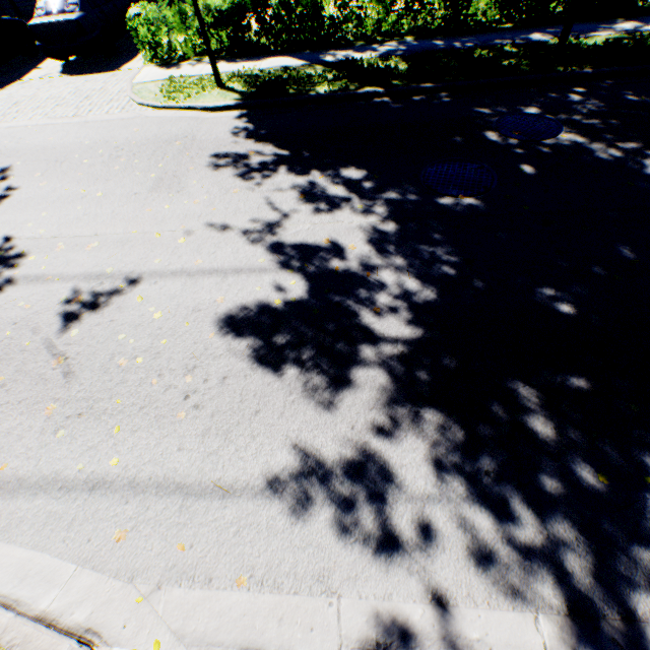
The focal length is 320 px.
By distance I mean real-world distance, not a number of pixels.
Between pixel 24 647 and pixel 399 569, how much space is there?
2741 millimetres

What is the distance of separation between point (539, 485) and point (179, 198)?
20.7 ft

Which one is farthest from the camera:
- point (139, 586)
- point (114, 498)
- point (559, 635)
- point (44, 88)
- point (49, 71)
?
point (49, 71)

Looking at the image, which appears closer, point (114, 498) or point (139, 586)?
point (139, 586)

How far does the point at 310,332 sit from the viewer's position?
12.3 ft

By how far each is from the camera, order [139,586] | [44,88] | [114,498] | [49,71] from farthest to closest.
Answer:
[49,71] → [44,88] → [114,498] → [139,586]

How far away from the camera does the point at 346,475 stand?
2.84 metres

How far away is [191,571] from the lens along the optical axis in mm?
2551

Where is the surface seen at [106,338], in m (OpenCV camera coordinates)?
(-2.69, 0.17, 4.00)

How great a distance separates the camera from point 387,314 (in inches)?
150

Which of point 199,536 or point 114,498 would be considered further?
point 114,498

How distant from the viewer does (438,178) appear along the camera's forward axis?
5.29 meters

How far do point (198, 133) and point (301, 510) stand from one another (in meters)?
7.64

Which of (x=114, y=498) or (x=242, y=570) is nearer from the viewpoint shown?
(x=242, y=570)

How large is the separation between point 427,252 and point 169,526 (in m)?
4.10

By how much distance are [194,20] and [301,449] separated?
12.0 meters

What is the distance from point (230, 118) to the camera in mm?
7395

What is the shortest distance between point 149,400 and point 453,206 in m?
4.76

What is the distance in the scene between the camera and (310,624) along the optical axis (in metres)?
2.30

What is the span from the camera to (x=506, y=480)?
2.70 metres

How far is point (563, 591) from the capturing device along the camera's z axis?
2273 millimetres

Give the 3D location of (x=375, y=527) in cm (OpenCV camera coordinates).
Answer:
(40, 162, 260)

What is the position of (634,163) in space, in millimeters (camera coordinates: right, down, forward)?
(4802, -2516, 5047)
